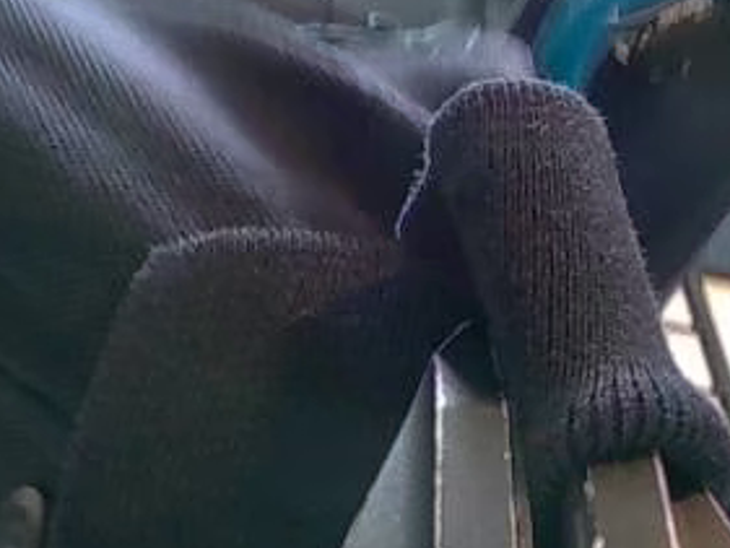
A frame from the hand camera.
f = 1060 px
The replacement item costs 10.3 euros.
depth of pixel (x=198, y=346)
10.2 cm

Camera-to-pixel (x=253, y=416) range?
10.3 cm

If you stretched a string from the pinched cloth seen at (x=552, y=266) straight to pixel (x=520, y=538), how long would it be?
2.4 cm

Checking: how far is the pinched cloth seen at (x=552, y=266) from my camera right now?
8.4 cm

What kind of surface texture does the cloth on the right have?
It has a ribbed, knitted texture.

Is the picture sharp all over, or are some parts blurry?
Some parts are blurry

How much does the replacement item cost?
The replacement item costs 10.3 euros.

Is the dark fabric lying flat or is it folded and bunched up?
Folded and bunched up

